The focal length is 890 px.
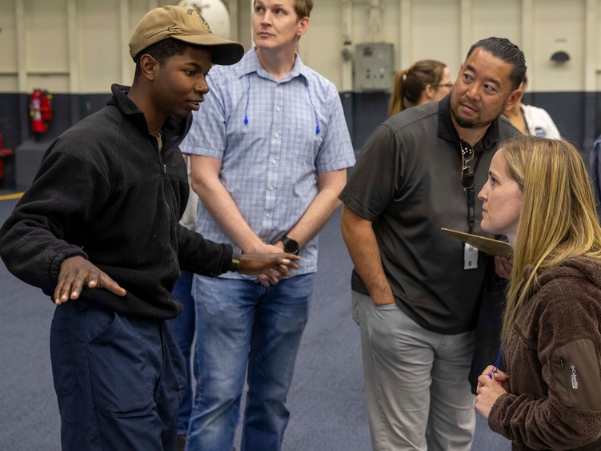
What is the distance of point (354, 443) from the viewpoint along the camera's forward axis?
3.95 metres

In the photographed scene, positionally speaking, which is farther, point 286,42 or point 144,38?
point 286,42

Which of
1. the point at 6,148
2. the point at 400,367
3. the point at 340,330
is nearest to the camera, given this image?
the point at 400,367

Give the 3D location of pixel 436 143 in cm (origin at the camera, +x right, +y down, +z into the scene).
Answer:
(42, -25, 276)

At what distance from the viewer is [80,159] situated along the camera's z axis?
206 cm

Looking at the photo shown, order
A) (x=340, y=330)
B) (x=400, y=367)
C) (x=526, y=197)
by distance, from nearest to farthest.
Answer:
(x=526, y=197)
(x=400, y=367)
(x=340, y=330)

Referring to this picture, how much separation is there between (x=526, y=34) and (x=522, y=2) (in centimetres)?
42

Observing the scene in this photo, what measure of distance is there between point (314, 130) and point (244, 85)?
295 mm

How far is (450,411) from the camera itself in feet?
9.50

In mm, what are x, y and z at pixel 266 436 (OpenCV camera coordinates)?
(-121, 743, 3138)

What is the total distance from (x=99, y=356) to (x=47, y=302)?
4.70 meters

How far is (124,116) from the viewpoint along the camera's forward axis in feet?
7.31

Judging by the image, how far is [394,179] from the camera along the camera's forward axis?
2730mm

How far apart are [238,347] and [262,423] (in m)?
0.30

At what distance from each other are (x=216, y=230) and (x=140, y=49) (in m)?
1.00

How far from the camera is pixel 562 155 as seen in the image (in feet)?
6.45

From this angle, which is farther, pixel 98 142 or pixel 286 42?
pixel 286 42

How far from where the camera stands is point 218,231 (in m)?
3.11

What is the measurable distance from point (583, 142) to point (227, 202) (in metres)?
10.1

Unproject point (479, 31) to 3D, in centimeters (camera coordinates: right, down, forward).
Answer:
(246, -266, 1214)

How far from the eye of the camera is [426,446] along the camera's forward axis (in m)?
2.86

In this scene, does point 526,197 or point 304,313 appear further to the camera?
point 304,313

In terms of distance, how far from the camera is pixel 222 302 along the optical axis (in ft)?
9.90
